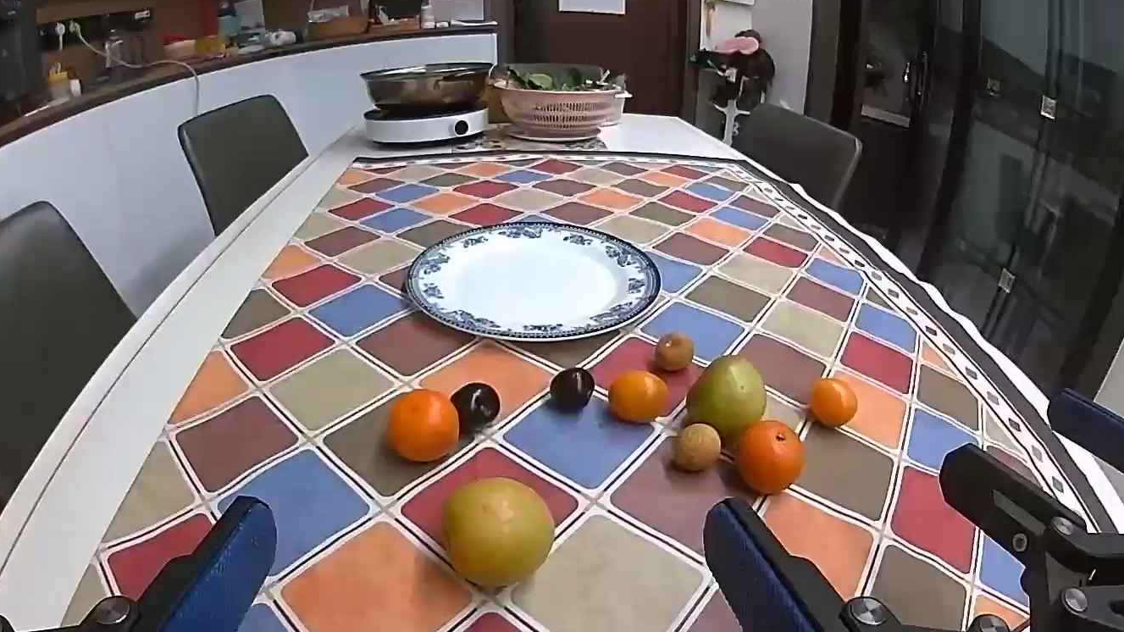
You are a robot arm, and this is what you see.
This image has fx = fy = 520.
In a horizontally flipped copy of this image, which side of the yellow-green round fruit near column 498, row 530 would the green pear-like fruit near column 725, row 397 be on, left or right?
left

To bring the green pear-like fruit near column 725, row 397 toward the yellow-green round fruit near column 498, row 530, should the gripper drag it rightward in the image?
no

